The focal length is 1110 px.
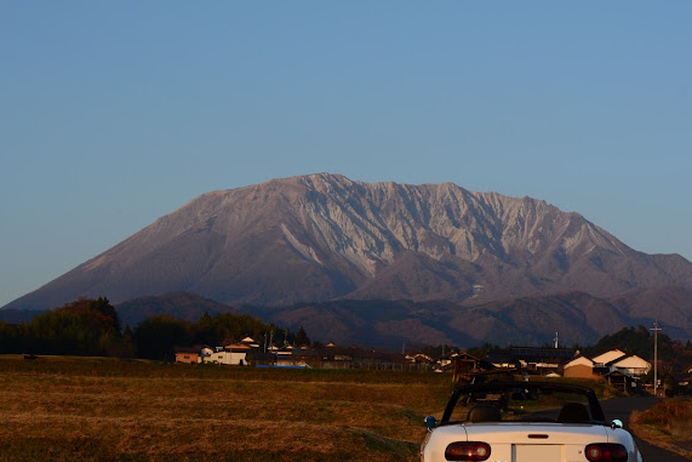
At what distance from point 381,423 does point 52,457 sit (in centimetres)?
1833

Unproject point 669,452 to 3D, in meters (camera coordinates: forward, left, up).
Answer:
(26.36, -7.73, -5.30)

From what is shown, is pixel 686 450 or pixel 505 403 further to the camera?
pixel 686 450

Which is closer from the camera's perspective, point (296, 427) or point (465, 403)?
point (465, 403)

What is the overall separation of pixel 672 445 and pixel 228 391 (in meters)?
45.4

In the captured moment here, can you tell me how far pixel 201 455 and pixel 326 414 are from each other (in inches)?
818

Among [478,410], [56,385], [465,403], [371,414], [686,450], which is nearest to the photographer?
[478,410]

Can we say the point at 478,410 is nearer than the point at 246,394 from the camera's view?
Yes

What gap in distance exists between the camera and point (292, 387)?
3073 inches

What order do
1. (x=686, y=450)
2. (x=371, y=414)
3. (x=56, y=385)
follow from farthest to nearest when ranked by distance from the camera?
(x=56, y=385), (x=371, y=414), (x=686, y=450)

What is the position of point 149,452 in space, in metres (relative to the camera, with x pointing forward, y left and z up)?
(28.69, 5.04, -5.70)

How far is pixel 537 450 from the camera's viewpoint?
1030cm

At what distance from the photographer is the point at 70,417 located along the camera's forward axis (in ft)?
119

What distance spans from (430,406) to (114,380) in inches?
862

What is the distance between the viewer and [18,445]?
29.9 m

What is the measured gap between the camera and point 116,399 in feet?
173

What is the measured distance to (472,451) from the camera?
34.1 ft

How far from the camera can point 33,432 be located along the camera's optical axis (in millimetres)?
31830

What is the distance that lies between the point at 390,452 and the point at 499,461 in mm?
17739

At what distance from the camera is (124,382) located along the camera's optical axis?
7364 cm

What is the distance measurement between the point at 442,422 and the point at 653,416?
121ft

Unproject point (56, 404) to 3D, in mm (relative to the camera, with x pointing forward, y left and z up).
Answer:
(48984, 12670, -7589)

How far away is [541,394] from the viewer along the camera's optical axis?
45.5ft
